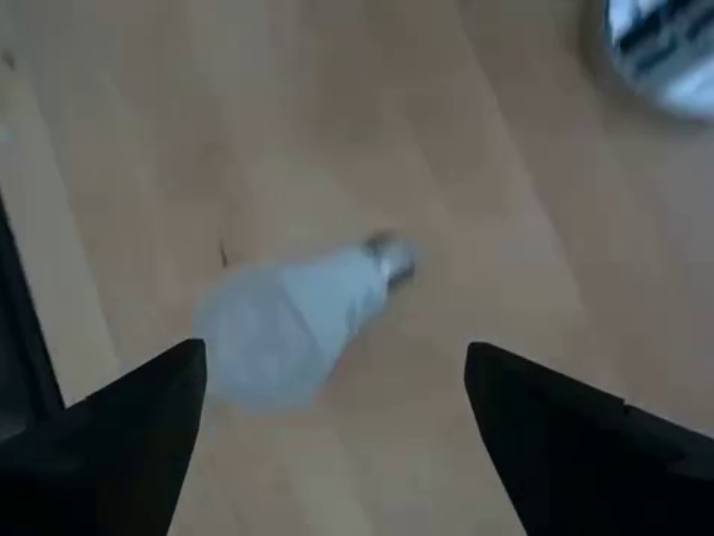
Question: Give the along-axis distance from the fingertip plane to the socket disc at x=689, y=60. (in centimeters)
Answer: 14 centimeters

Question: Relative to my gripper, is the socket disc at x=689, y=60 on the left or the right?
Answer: Right

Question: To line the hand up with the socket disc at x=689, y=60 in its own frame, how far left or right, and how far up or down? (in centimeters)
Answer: Right by 17 centimeters, then up by 7 centimeters

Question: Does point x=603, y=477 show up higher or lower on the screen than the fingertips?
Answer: Lower

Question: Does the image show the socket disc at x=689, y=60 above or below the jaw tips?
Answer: Above

